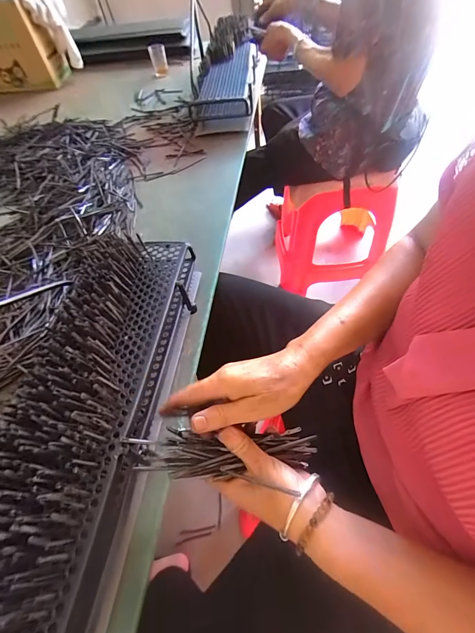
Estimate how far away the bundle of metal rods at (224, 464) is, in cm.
31.6
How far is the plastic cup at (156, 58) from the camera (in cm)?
108.4
